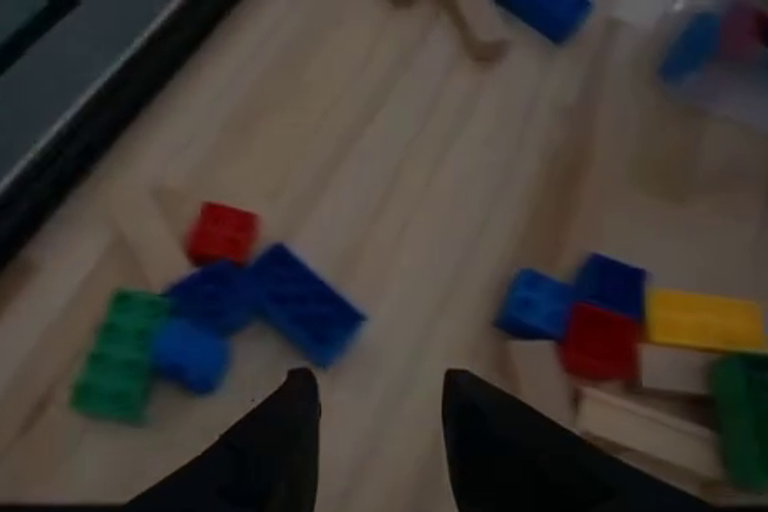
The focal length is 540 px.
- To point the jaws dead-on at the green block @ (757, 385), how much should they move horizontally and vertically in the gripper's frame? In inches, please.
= right by 8; down by 3
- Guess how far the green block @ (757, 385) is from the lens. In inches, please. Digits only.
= 10
